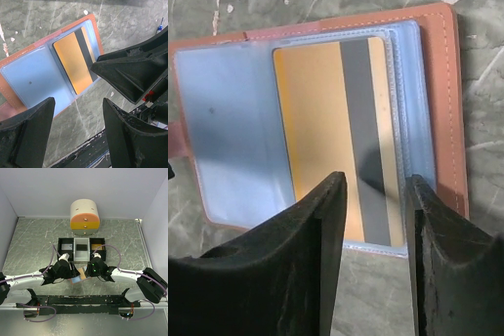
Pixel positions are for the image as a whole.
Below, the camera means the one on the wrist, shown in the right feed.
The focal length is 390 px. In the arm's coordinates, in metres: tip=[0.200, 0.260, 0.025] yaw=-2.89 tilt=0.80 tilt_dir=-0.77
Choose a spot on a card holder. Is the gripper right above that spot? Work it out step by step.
Card holder: pixel (446, 99)
Going straight down, the gripper lands at: (387, 175)
Offset right in the image ~ 0.023 m
Offset up in the image ~ 0.031 m
Image right, in the arm's axes = (cos(yaw), sin(yaw)) = (cos(-2.89), sin(-2.89)) = (-0.969, -0.249)
Image up, in the arm's axes = (-sin(yaw), cos(yaw)) = (0.249, -0.969)
Move = offset right * image right + offset up * image up = 0.023 * (-0.969, -0.249) + 0.031 * (0.249, -0.969) = (-0.015, -0.036) m
New position = tip + move = (0.200, 0.260) + (-0.015, -0.036) = (0.185, 0.224) m
Distance to move = sqrt((-0.015)**2 + (-0.036)**2) = 0.039 m
Lined up (within 0.02 m)? 0.039 >= 0.02, so no
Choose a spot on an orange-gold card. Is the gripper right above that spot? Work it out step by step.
Orange-gold card: pixel (310, 118)
Going straight down, the gripper lands at: (387, 175)
Offset right in the image ~ -0.037 m
Offset up in the image ~ 0.020 m
Image right, in the arm's axes = (cos(yaw), sin(yaw)) = (cos(-2.89), sin(-2.89)) = (-0.969, -0.249)
Image up, in the arm's axes = (-sin(yaw), cos(yaw)) = (0.249, -0.969)
Move = offset right * image right + offset up * image up = -0.037 * (-0.969, -0.249) + 0.020 * (0.249, -0.969) = (0.041, -0.010) m
New position = tip + move = (0.200, 0.260) + (0.041, -0.010) = (0.241, 0.250) m
Distance to move = sqrt(0.041**2 + (-0.010)**2) = 0.042 m
Lined up (within 0.02 m)? 0.042 >= 0.02, so no
